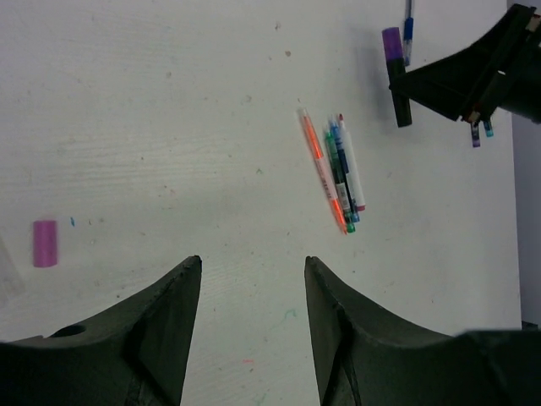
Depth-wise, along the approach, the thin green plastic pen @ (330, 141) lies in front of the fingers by eight inches.
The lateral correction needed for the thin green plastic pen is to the right.
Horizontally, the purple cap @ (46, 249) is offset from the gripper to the left.
